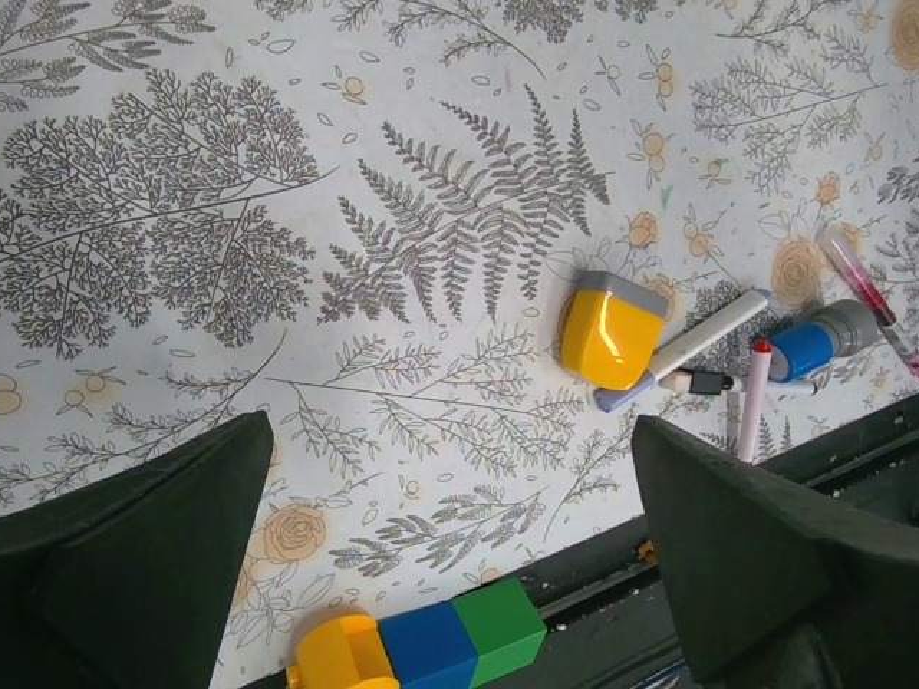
The camera sees the red pen at (868, 294) at a depth of 38.4 cm.
The left/right gap between the gripper fingers and the red pen at (868, 294) measures 26.0 cm right.
The white marker at (708, 336) is positioned to the gripper's right.
For the fingertips to be even with the white marker at (708, 336), the arm must advance 13.9 cm.
